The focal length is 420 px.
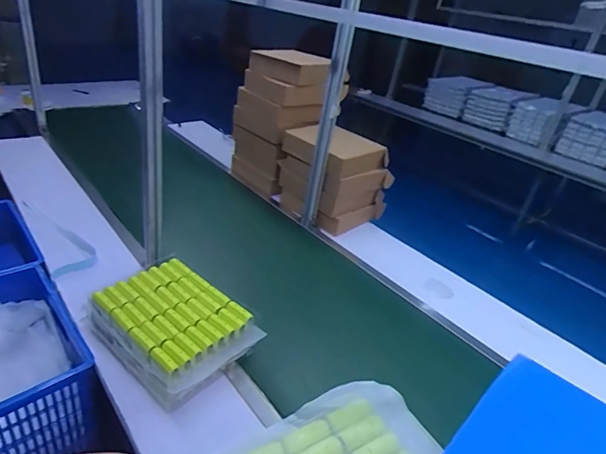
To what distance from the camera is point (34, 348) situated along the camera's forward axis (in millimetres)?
1150

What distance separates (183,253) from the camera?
1.658 m

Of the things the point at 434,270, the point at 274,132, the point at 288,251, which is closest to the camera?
the point at 434,270

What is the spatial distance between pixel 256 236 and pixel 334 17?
2.766ft

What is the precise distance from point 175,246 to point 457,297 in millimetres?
1065

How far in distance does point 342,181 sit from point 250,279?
52.7 cm

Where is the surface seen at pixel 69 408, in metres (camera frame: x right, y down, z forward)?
(-0.570, 0.444, 0.972)

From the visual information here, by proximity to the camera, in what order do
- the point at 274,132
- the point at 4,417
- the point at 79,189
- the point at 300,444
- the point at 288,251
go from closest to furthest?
the point at 300,444 → the point at 4,417 → the point at 288,251 → the point at 274,132 → the point at 79,189

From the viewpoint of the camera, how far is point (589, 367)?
48.33 inches

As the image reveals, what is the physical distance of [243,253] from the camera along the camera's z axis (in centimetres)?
168.2

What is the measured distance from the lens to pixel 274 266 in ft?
5.493

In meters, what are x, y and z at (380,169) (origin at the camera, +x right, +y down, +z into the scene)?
(0.303, -0.225, 1.682)

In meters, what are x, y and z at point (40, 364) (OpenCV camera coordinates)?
(-0.755, 0.394, 1.140)

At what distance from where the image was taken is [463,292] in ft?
4.738

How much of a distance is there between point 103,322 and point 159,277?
0.597 ft

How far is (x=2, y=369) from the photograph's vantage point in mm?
1098

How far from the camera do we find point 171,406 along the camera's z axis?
2.950 ft

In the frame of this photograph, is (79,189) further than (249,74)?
Yes

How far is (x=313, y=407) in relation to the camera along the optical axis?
64.7 centimetres

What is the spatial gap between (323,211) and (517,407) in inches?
52.11

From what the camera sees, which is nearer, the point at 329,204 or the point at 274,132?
the point at 329,204

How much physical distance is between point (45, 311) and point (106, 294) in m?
0.369

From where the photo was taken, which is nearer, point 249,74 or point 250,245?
point 250,245
